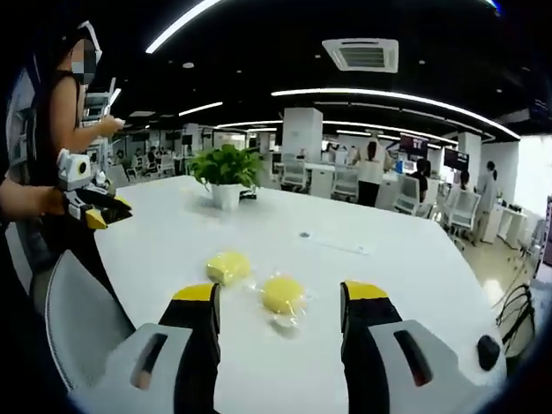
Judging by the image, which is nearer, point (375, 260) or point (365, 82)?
point (375, 260)

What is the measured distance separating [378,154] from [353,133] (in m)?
3.664

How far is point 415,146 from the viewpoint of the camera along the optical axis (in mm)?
2482

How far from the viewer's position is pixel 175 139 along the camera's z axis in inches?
216.97

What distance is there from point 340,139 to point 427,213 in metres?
4.277

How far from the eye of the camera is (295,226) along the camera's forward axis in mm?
752

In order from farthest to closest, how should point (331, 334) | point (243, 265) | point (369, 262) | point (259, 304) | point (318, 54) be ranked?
point (318, 54) → point (369, 262) → point (243, 265) → point (259, 304) → point (331, 334)

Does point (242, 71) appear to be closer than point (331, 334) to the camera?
No

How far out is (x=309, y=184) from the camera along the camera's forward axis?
11.500 ft

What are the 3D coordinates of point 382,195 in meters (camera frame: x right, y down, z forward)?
(1.752, -0.180, 2.724)

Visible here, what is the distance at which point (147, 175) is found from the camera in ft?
16.341

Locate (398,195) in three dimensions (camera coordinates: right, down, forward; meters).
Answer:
(1.775, -0.156, 2.296)

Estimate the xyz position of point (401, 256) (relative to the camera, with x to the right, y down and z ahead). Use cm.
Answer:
(42.4, 17.1, 51.2)

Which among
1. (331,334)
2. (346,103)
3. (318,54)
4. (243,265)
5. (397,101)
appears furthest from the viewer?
(346,103)

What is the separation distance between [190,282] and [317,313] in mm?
296

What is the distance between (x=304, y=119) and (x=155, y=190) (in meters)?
5.141

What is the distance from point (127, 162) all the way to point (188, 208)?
6.130m

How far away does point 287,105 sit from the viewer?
17.315 feet

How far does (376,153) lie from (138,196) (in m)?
2.818

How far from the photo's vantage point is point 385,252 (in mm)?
548

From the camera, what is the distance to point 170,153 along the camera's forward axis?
17.792ft

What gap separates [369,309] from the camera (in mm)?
69

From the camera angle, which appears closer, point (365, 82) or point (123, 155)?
point (365, 82)
